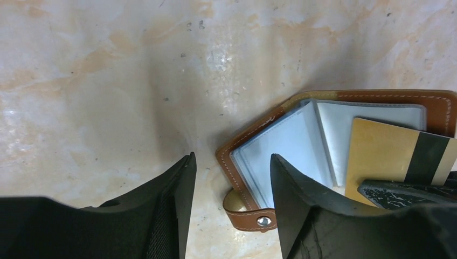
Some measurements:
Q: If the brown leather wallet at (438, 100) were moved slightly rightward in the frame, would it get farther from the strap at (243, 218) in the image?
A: yes
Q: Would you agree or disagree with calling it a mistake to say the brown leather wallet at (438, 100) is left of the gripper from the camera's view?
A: agree
